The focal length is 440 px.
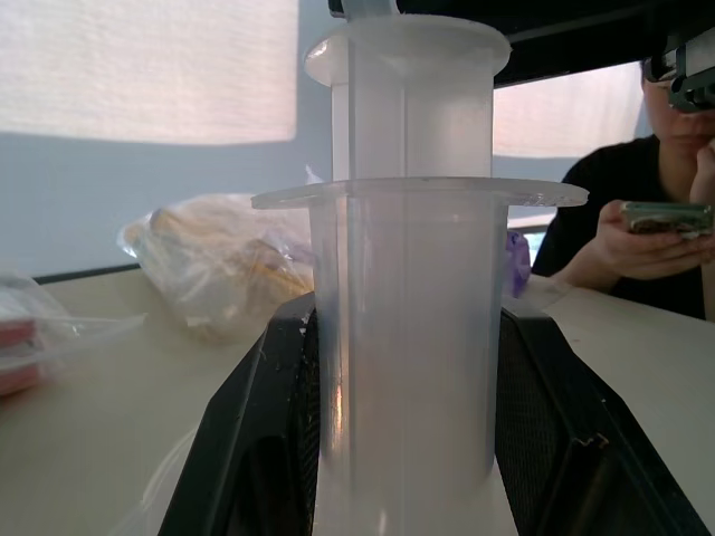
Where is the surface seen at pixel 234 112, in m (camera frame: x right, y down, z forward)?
(-0.214, -0.273, 0.768)

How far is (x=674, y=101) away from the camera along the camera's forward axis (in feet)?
0.282

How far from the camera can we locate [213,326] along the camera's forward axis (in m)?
0.382

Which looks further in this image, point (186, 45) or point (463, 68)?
point (186, 45)

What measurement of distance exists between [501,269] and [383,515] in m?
0.051

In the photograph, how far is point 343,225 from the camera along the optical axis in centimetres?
7.7

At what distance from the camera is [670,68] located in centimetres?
8.8

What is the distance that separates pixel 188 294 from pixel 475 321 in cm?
34.9

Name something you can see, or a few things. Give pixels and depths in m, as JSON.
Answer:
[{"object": "syringe", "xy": [408, 324], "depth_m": 0.077}]

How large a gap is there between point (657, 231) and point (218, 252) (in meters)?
0.493

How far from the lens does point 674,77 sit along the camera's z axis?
0.087 metres

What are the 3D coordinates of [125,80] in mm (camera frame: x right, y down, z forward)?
(-334, -272, 634)

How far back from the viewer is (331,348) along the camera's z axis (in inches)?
3.28

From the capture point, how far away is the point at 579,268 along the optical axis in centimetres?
68.6

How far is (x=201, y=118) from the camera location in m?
0.731

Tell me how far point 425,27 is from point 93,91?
69.2cm

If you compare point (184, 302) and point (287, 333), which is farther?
point (184, 302)
